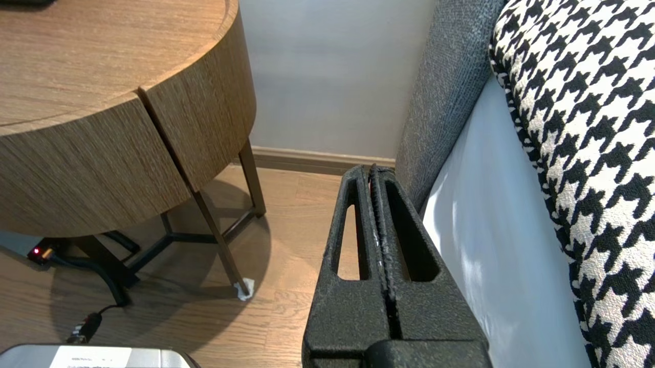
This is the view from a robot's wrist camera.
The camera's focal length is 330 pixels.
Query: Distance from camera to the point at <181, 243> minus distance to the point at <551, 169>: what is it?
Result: ~0.627 m
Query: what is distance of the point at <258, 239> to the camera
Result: ~0.826 m
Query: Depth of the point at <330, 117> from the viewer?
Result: ~0.795 m
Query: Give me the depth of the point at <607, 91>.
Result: ~0.158 m
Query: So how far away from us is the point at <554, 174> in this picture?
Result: ~0.188 m
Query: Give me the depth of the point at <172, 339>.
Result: ~0.680 m
